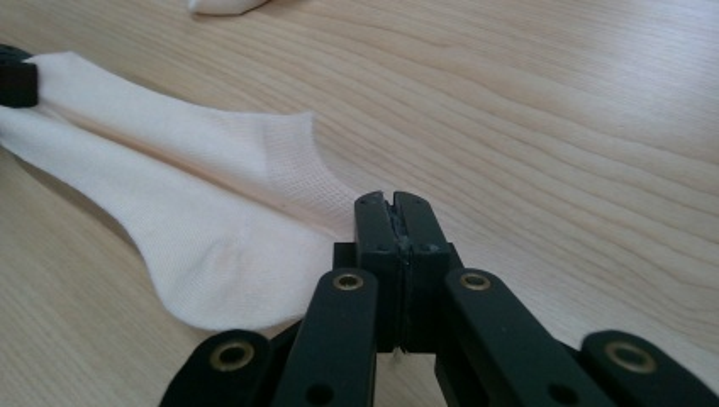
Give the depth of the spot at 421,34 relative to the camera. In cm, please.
Looks like 19.3 cm.
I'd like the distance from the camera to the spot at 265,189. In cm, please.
14.8 cm.
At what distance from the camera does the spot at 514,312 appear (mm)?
About 63 mm.
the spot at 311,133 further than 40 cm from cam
No
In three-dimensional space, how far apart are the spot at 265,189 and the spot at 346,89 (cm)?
Roughly 6.9 cm in a straight line.
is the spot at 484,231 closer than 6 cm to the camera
No
